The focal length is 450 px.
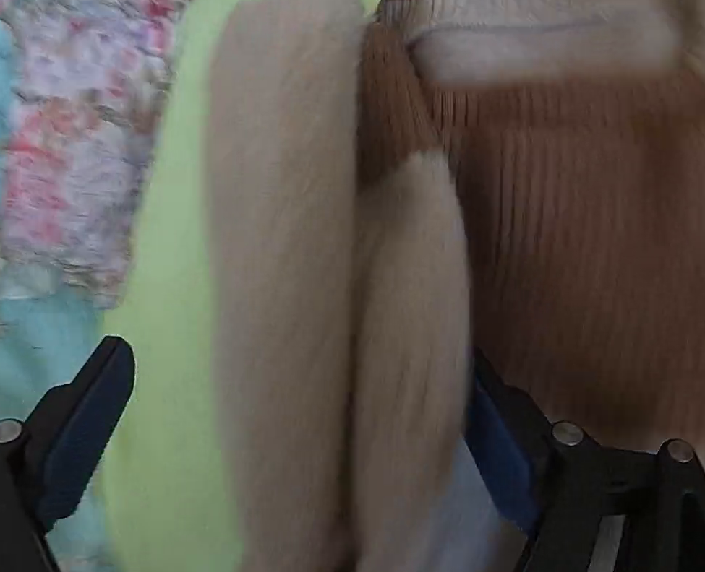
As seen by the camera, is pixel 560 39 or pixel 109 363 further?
pixel 560 39

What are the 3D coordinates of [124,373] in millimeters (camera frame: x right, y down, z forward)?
(-53, 22, 95)

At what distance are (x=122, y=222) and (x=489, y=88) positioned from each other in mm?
528

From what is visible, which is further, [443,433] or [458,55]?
[458,55]

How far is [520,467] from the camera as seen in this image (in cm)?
7.6

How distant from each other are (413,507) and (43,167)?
0.563 meters

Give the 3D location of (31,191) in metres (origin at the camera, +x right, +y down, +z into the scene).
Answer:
(-0.405, -0.109, 0.449)

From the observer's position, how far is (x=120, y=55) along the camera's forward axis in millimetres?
440

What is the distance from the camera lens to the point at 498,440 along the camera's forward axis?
0.086m

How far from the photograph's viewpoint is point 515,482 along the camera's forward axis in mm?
77

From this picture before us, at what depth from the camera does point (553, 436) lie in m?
0.080

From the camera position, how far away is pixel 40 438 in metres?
0.064

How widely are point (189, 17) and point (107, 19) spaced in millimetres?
132

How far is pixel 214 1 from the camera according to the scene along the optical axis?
0.343 metres

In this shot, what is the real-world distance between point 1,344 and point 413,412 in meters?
0.641

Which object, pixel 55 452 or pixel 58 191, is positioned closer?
pixel 55 452

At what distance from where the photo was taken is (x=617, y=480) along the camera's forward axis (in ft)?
0.231

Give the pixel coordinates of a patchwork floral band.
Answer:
[72,149]
